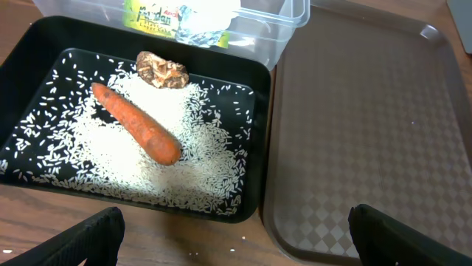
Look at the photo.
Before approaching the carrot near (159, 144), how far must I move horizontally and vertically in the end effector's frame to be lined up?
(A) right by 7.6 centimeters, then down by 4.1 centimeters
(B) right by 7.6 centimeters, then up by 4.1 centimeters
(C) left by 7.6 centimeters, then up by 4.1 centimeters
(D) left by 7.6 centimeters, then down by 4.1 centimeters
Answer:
(D) left by 7.6 centimeters, then down by 4.1 centimeters
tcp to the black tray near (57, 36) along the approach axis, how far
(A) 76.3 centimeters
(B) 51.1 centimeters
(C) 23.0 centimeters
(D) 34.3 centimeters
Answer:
(C) 23.0 centimeters
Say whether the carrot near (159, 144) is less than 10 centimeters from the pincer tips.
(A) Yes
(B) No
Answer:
(B) No
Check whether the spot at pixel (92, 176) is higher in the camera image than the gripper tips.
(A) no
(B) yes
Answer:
(B) yes
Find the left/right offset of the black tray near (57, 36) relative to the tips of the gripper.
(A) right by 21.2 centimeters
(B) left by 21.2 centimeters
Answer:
(B) left by 21.2 centimeters
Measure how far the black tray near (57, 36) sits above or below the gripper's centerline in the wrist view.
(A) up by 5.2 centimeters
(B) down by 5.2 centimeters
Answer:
(A) up by 5.2 centimeters
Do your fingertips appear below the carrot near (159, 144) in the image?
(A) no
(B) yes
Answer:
(B) yes
